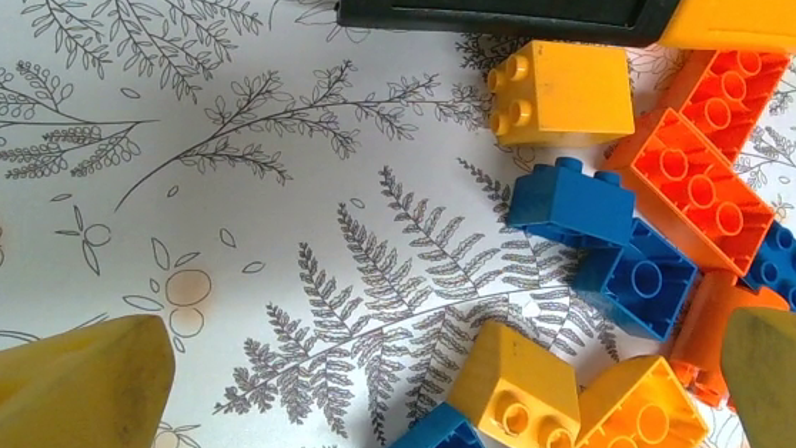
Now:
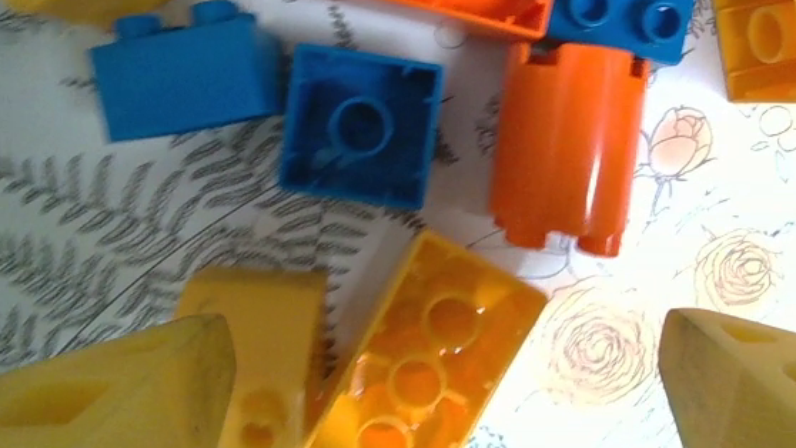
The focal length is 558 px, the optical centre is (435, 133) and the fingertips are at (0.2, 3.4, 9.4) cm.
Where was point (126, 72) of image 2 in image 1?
[571, 188]
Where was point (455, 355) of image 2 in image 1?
[648, 446]
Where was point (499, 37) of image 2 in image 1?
[721, 266]
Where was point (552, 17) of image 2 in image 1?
[750, 269]
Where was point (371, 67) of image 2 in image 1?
[659, 249]
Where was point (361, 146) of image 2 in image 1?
[641, 290]
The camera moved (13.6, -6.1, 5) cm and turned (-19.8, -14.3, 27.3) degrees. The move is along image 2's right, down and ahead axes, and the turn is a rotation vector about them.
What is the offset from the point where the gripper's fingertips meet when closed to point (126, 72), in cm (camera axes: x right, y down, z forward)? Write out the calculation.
Match in image 1: (571, 188)
Lens distortion: small
Without the rotation = (571, 188) rotated by (19.8, 14.3, -27.3) degrees = (701, -123)
Parallax in x = 701 - 126 = 575 px
Pixels from centre = 701 - 435 = 266 px
Depth = (focal length × move right - pixels from centre × move ahead) / parallax = (558 × 13.6 - 266 × 5) / 575 = (7588.8 - 1330) / 575 = 6258.8 / 575 = 10.9 cm
Right of the camera = (x - centre x) × depth / focal length = (126 - 435) × 10.9 / 558 = -6.0 cm
Down from the camera = (y - centre y) × depth / focal length = (72 - 133) × 10.9 / 558 = -1.2 cm
Offset = (right, down, depth) - fingertips = (-6.0, -1.2, 10.9) - (0.2, 3.4, 9.4) = (-6.2, -4.6, 1.5) cm
Is that point where the fingertips would close? no
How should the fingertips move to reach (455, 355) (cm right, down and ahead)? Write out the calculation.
Match in image 1: (648, 446)
Lens distortion: small
Without the rotation = (648, 446) rotated by (19.8, 14.3, -27.3) degrees = (882, 93)
Parallax in x = 882 - 455 = 427 px
Pixels from centre = 882 - 435 = 447 px
Depth = (focal length × move right - pixels from centre × move ahead) / parallax = (558 × 13.6 - 447 × 5) / 427 = (7588.8 - 2235) / 427 = 5353.8 / 427 = 12.5 cm
Right of the camera = (x - centre x) × depth / focal length = (455 - 435) × 12.5 / 558 = 0.4 cm
Down from the camera = (y - centre y) × depth / focal length = (355 - 133) × 12.5 / 558 = 5.0 cm
Offset = (right, down, depth) - fingertips = (0.4, 5.0, 12.5) - (0.2, 3.4, 9.4) = (0.2, 1.6, 3.1) cm
Is that point where the fingertips would close? no
